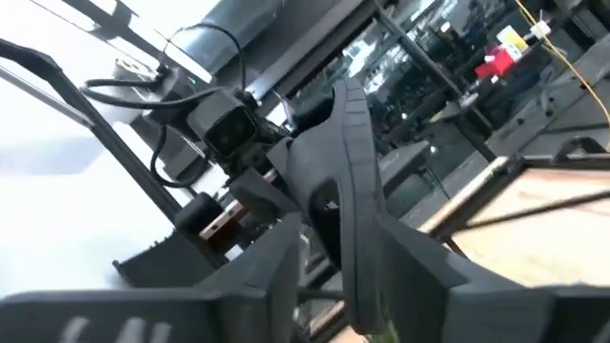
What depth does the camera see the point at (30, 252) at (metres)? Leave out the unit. 2.70
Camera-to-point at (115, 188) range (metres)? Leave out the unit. 3.59
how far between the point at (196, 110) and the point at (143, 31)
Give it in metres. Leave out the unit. 1.78
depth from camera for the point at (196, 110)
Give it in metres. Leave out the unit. 0.28
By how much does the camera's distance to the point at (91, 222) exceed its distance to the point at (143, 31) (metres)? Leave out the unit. 1.52
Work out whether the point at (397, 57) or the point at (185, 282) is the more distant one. point at (397, 57)
